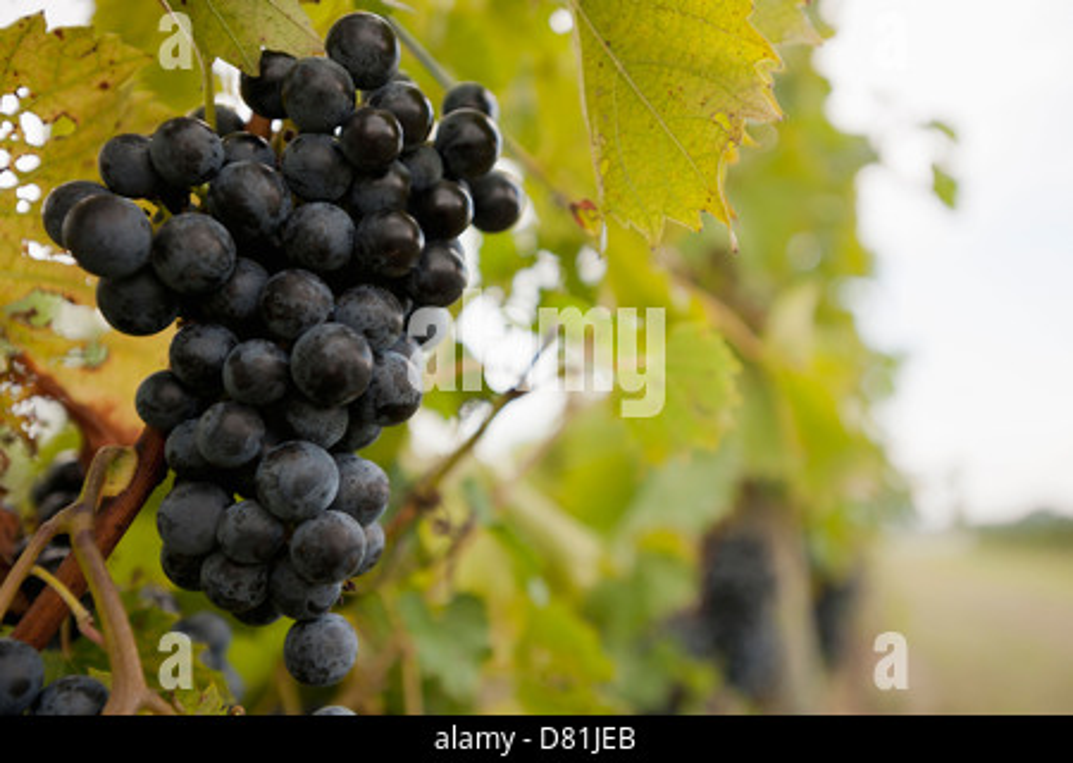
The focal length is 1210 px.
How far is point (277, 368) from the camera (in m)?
0.26
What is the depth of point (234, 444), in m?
0.26
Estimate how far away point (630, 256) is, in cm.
54.2
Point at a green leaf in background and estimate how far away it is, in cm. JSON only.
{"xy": [683, 392], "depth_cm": 43.4}
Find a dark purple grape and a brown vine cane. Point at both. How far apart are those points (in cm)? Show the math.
Dark purple grape: pixel (363, 48), depth ≈ 28.2 cm
Brown vine cane: pixel (106, 540), depth ≈ 26.4 cm
Gap in the image plane ≈ 12.5 cm
Depth gap = 28.2 − 26.4 = 1.8 cm
Distance = √(gap in the image plane² + depth gap²) = √(12.5² + 1.8²) = 12.6 cm
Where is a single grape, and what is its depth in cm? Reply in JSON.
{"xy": [108, 234], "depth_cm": 25.0}
